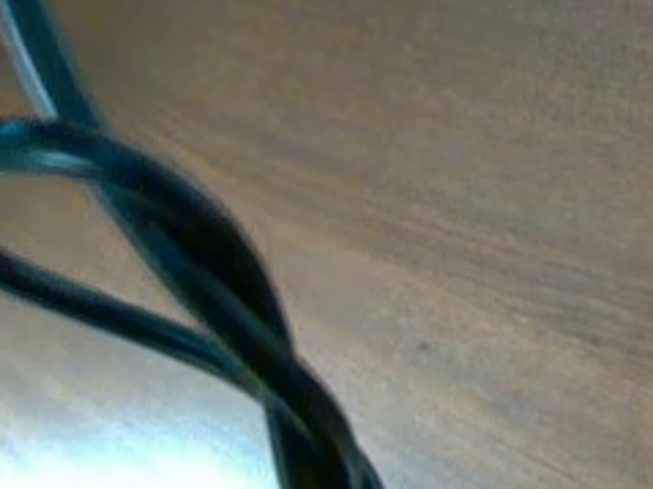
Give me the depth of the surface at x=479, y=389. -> About 44.2 centimetres.
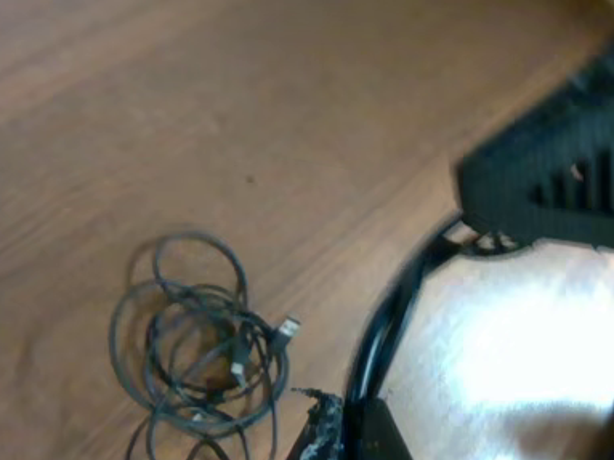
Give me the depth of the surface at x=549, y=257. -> About 54.6 centimetres.
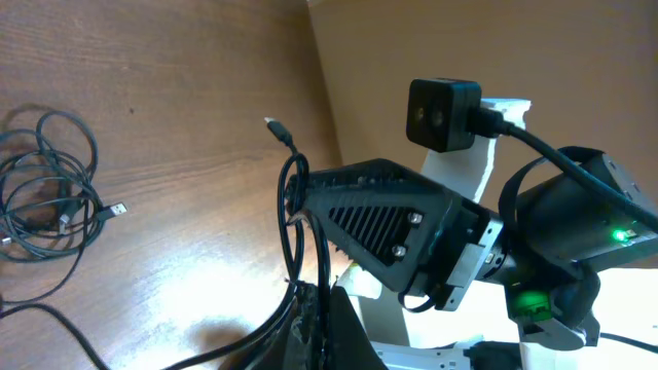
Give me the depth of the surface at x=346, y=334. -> About 6.6 centimetres.
